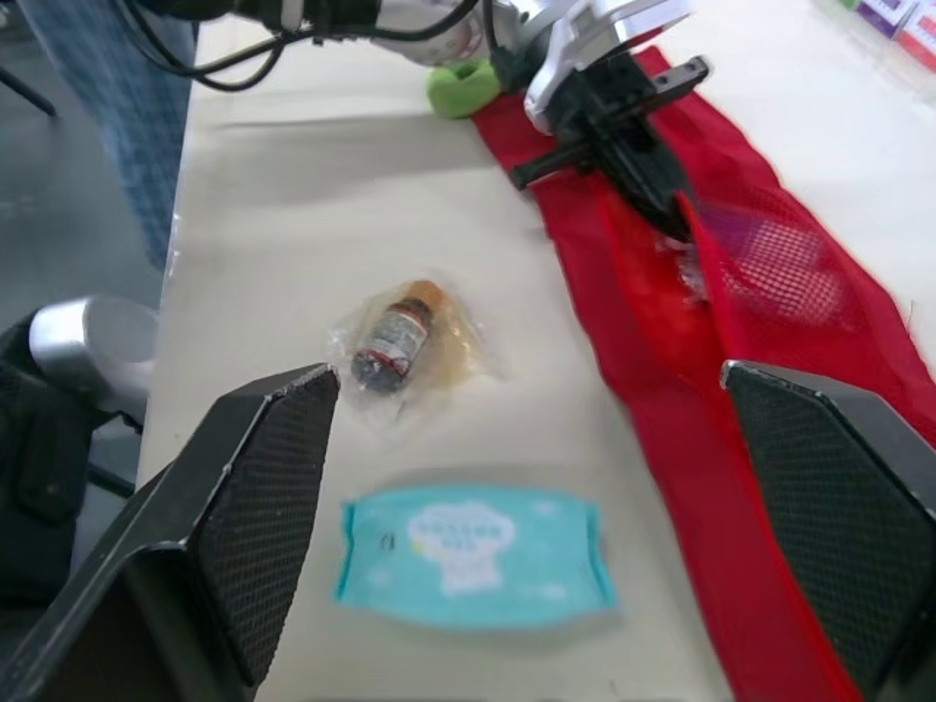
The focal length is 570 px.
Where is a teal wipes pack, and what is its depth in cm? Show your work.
Position in the image: (454, 556)
Edges: (347, 557), (600, 557)
Span in pixels = 600 - 347 = 253 px
Actual span: about 9.3 cm
Distance = focal length * actual span / span in pixels = 570 * 9.3 / 253 = 21.0 cm
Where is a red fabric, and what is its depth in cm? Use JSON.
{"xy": [794, 306], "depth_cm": 28.0}
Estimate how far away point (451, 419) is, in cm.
26.5
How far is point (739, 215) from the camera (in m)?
0.32
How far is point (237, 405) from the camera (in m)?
0.07
